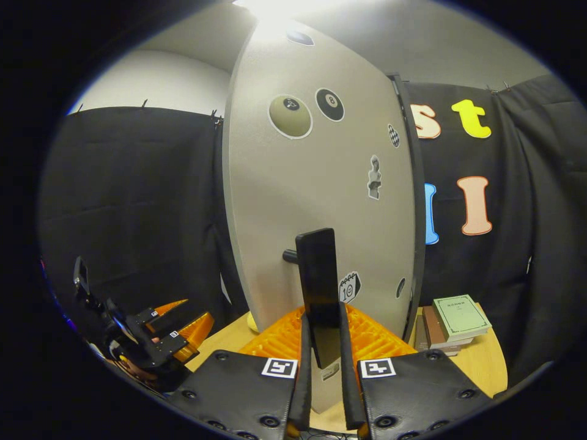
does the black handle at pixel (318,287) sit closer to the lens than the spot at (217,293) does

Yes.

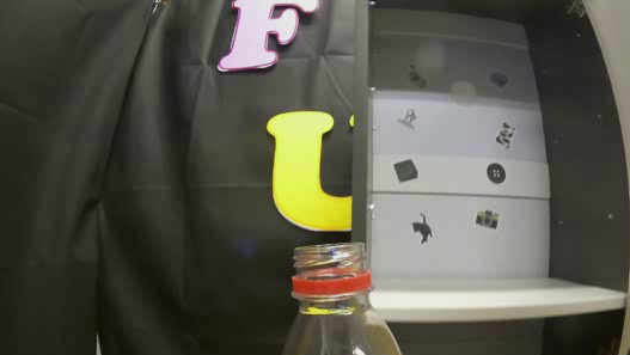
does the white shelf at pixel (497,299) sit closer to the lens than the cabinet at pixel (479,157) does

Yes.

